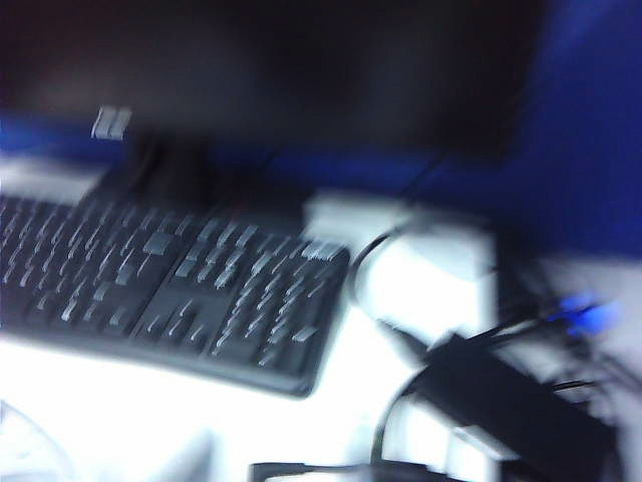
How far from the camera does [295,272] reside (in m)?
0.404

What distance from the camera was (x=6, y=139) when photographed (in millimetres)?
612

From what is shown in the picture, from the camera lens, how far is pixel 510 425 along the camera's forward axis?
30.5 centimetres

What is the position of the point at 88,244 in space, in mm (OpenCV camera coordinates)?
(-227, 5, 438)

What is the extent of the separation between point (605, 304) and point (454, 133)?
316mm

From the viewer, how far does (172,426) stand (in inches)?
13.16

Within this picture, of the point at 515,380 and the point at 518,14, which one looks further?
the point at 515,380

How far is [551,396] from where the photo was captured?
32.1 cm

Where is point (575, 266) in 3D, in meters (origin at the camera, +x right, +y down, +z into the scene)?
(0.289, 0.032, 0.533)

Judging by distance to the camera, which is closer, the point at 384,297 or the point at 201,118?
the point at 201,118

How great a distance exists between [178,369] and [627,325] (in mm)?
441

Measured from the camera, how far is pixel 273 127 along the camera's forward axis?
1.115ft

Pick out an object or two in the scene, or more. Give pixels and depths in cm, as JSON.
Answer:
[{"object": "white box", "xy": [431, 281], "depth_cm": 43.7}]

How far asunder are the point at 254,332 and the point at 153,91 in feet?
0.655

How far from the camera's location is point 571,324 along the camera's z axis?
45.4 centimetres

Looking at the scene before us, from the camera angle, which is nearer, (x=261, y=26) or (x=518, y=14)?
(x=518, y=14)

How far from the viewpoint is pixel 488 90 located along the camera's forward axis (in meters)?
0.284

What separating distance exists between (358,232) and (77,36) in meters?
0.305
